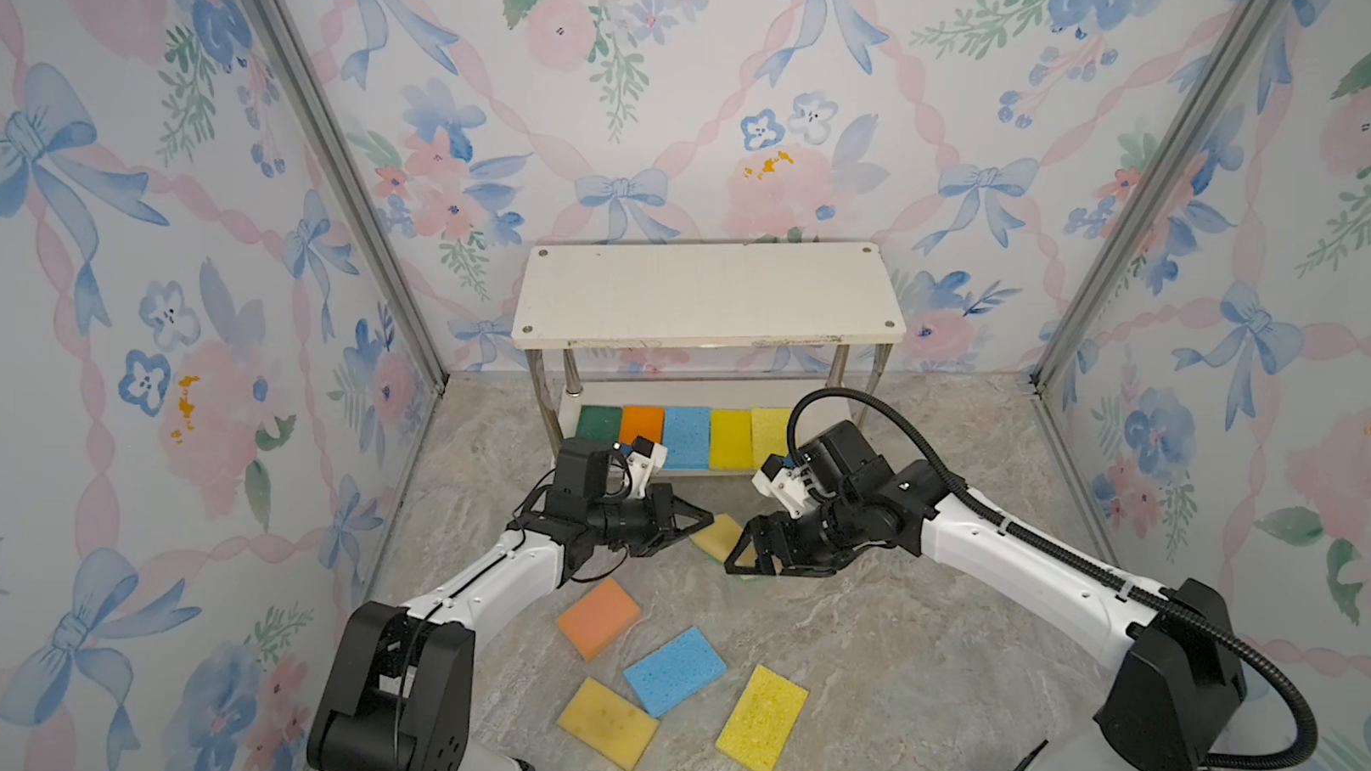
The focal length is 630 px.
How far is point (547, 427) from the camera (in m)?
0.937
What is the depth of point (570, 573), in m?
0.674
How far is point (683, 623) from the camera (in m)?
0.919
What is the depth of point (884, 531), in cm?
59.6
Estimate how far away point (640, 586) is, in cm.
95.9
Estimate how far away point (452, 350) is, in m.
1.217
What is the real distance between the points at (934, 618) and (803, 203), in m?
0.665
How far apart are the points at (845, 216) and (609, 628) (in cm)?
73.1
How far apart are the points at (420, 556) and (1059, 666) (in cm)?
95.4
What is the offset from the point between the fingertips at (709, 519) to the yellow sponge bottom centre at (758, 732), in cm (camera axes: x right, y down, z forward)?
6.3, 27.0, -2.8
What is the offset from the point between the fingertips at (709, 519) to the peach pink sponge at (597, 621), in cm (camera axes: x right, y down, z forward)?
-16.0, 15.4, 6.6
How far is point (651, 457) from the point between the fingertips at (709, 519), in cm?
11.3
